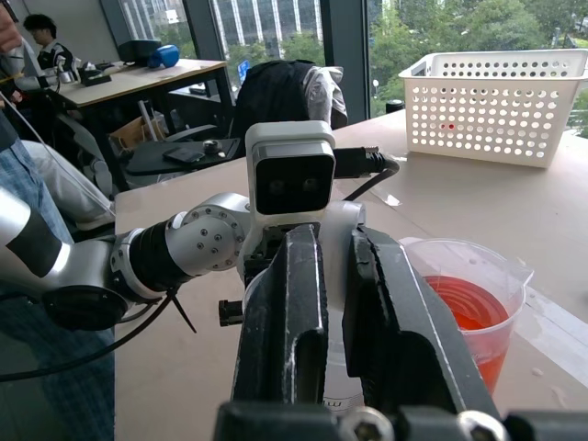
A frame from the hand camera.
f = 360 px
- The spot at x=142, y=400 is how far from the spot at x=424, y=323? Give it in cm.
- 31.4 cm
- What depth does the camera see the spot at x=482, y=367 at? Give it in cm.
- 24.8 cm
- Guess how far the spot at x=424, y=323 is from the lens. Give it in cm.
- 6.3 cm
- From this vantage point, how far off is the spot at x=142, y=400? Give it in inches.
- 12.0 in
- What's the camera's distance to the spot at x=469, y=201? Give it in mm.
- 479 mm
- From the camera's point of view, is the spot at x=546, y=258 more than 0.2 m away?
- Yes
